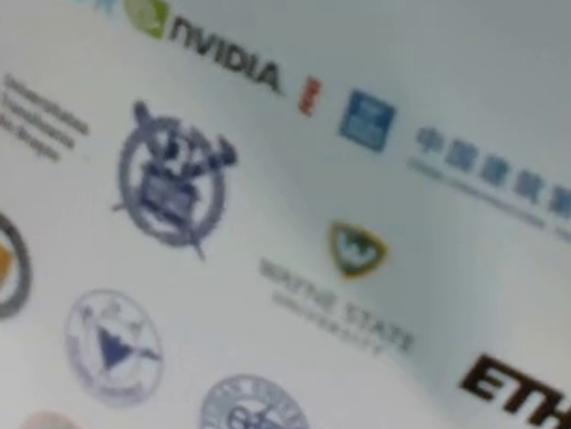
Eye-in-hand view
farther from camera (the page at (281, 17) vs the surface at (6, 73)): the surface at (6, 73)
distance camera to the surface at (386, 240): 5.1 inches
nearer of the surface at (470, 87) and the surface at (72, 319): the surface at (470, 87)
the surface at (234, 117) camera depth: 5.3 inches
the surface at (15, 133) camera distance: 6.2 inches
the surface at (6, 73) to the page at (281, 17) dist: 1.8 inches
the surface at (118, 147) observed depth: 5.7 inches
